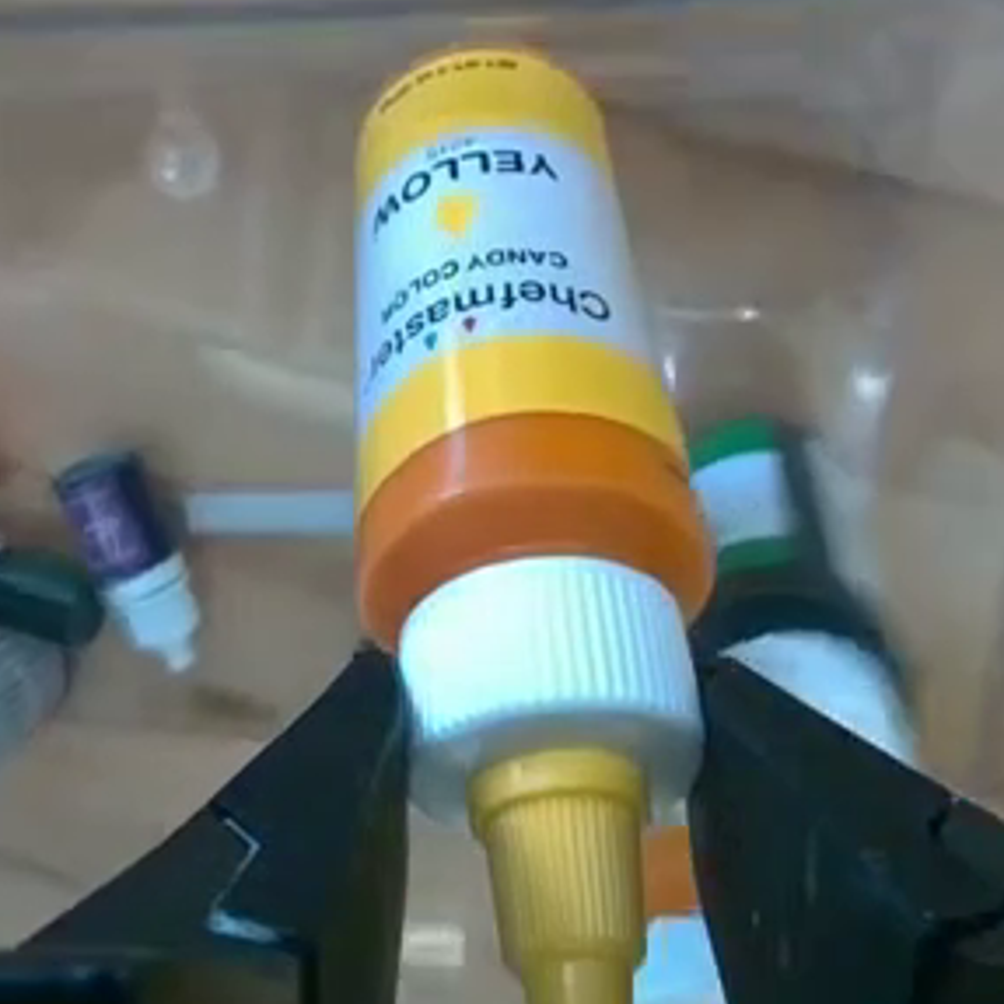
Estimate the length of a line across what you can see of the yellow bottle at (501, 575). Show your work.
Actual size ≈ 3.3 cm
Endpoints: (358, 575), (715, 575)
Size in pixels = 715 - 358 = 357 px
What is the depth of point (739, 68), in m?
0.197
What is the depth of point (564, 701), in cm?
9.1
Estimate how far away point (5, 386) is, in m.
0.250
